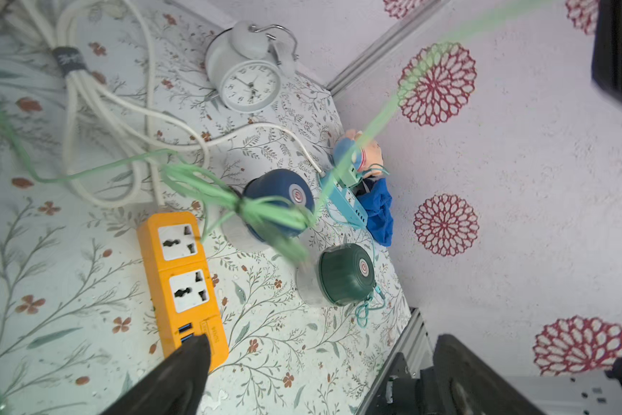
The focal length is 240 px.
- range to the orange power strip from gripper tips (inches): 8
